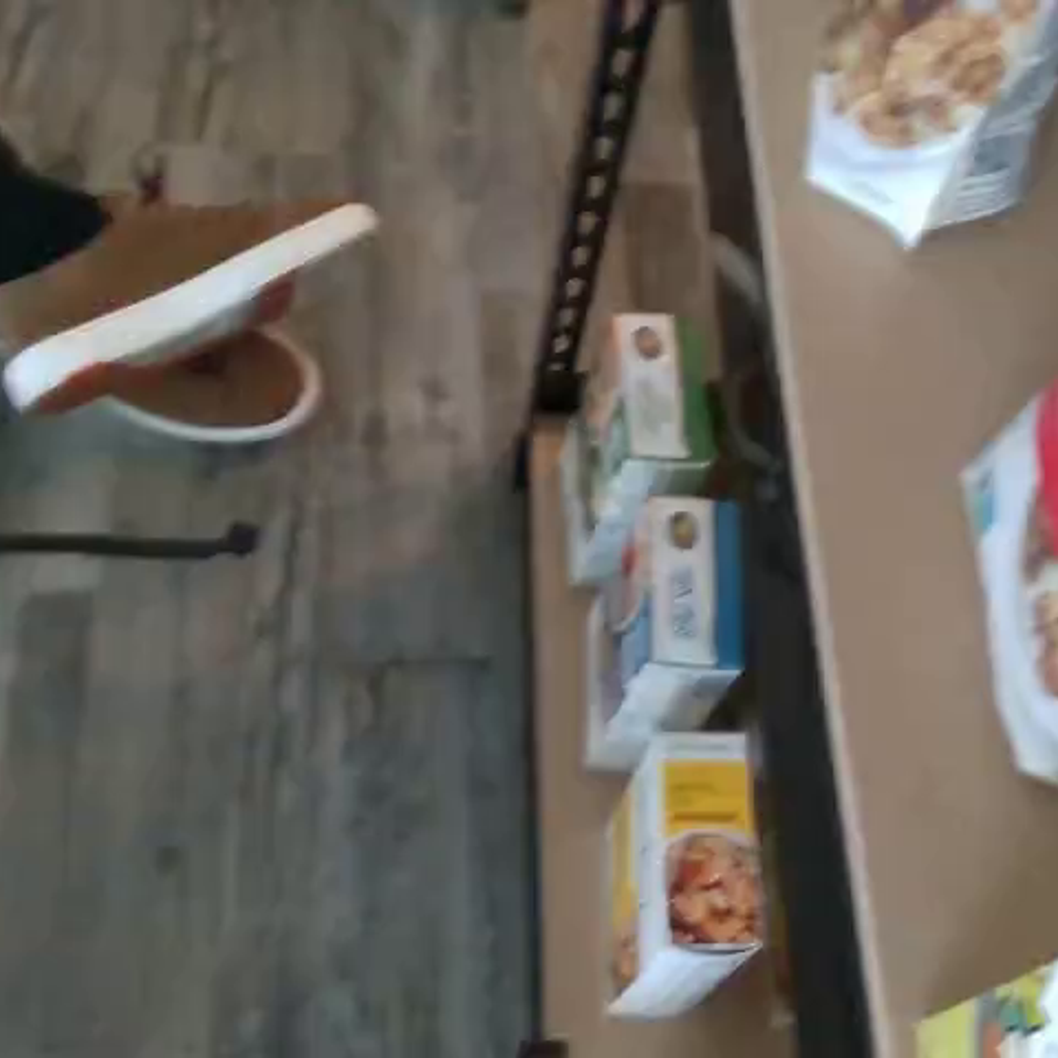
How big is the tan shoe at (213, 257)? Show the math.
True span ~ 27.6 cm
Edges: (11, 352), (333, 202)
Span in the image = sqrt((333 - 11)**2 + (352 - 202)**2) = 355 px
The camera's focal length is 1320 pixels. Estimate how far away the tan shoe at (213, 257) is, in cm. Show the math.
Depth = focal length * true span / span in the image = 1320 * 27.6 / 355 = 102.6 cm
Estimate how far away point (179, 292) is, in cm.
105.2
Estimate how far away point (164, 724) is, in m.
1.064
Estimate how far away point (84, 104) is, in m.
1.378
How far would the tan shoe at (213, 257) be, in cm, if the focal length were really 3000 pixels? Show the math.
Depth = focal length * true span / span in the image = 3000 * 27.6 / 355 = 233.2 cm
